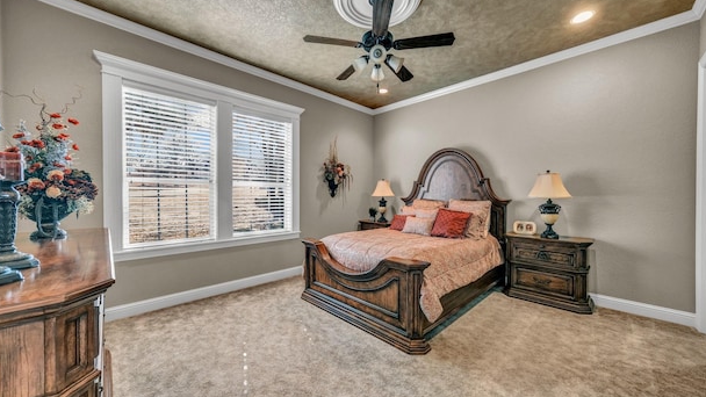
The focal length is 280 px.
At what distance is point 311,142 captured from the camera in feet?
14.7

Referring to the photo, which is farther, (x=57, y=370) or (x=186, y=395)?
(x=186, y=395)

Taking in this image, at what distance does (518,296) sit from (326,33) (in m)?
3.64

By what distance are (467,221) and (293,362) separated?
249 centimetres

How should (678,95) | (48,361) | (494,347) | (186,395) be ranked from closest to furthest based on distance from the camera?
(48,361), (186,395), (494,347), (678,95)

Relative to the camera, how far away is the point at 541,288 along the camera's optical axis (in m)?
3.13

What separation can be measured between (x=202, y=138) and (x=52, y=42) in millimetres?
1358

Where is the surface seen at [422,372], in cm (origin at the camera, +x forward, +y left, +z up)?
(195, -49, -122)

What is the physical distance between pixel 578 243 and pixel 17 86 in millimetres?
5301

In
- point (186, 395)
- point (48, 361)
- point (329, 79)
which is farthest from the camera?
point (329, 79)

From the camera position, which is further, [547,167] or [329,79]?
[329,79]

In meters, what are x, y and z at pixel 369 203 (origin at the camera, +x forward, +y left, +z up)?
(5.46, -0.33, -0.11)

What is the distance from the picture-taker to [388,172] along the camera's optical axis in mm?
5247

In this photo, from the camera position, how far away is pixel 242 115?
145 inches

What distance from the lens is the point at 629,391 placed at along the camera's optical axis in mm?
1726

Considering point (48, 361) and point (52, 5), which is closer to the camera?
point (48, 361)

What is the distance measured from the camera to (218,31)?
2.96 metres

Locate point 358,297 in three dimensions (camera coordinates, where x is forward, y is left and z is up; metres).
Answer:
(2.71, -0.05, -0.97)

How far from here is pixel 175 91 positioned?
311 centimetres

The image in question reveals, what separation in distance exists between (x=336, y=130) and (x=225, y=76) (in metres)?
1.87

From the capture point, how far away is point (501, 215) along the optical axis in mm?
3745

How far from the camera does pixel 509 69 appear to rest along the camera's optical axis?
368 centimetres

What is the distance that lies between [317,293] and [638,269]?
11.1 feet
